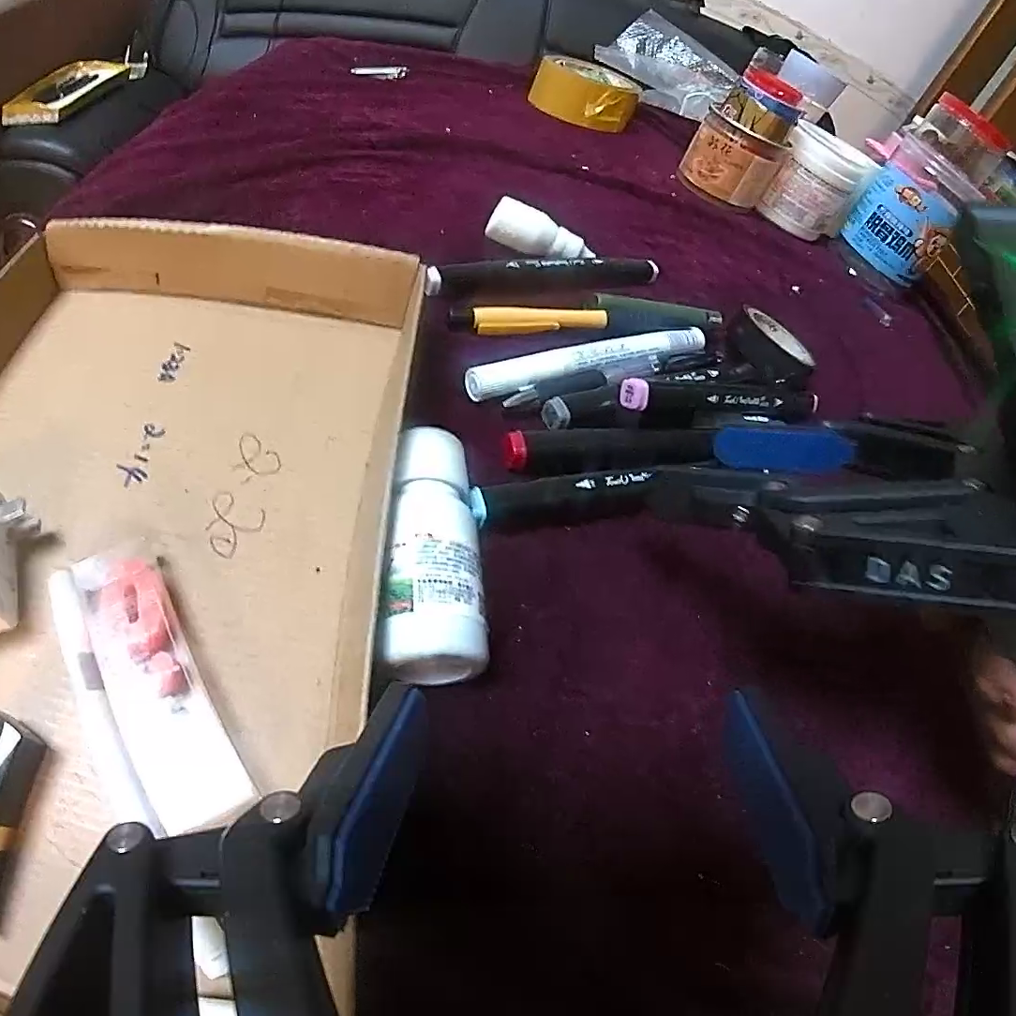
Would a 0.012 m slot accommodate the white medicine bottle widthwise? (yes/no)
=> no
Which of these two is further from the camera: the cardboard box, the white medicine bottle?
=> cardboard box
